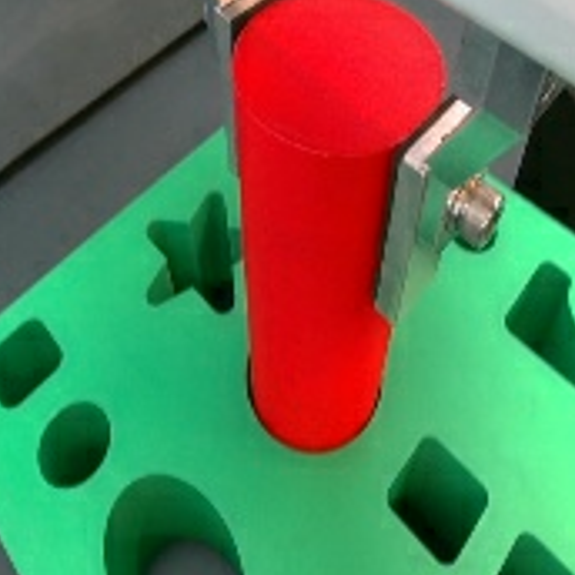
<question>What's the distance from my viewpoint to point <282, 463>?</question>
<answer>18.3 cm</answer>
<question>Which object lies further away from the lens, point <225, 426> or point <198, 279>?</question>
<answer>Point <198, 279></answer>
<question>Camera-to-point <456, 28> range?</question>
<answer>41.0 cm</answer>
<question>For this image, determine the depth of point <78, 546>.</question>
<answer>17.1 cm</answer>
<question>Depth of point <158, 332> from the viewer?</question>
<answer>21.2 cm</answer>
